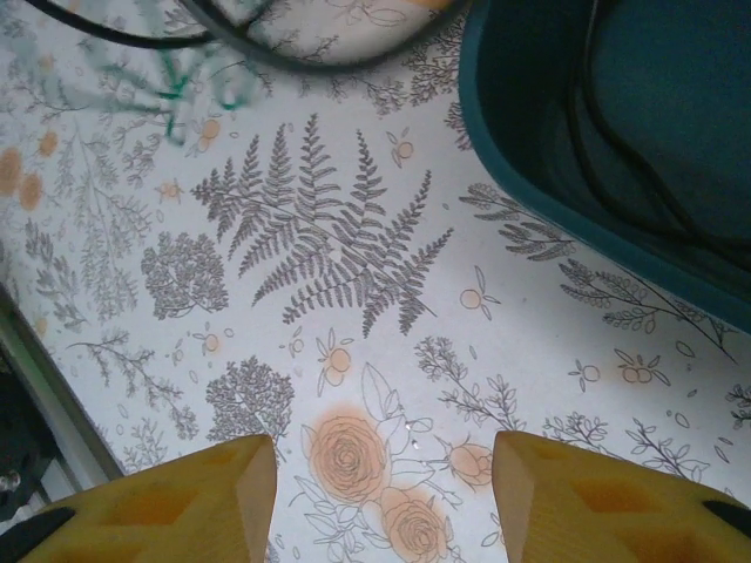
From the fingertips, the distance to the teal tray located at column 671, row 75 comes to 161 mm.
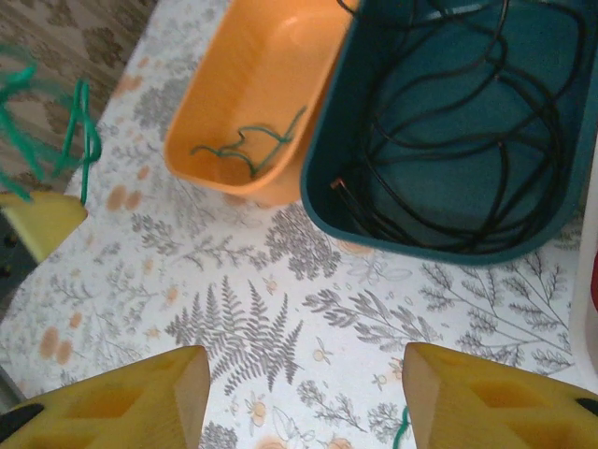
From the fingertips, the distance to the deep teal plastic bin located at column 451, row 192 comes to 214 mm.
